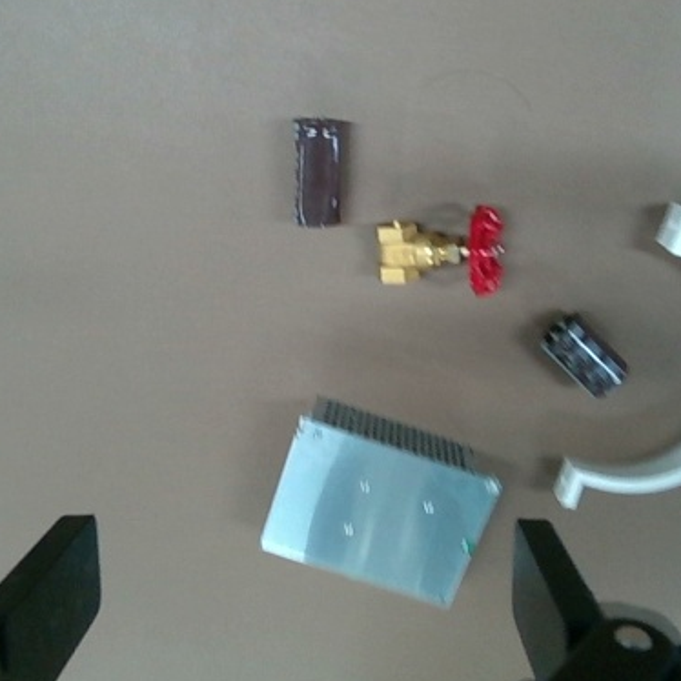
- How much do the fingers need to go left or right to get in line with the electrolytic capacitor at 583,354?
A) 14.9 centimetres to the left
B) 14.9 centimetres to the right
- B) 14.9 centimetres to the right
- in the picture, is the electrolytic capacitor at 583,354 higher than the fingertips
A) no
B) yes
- B) yes
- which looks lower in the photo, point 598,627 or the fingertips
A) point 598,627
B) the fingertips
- A) point 598,627
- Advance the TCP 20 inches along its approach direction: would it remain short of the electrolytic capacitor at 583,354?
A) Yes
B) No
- B) No
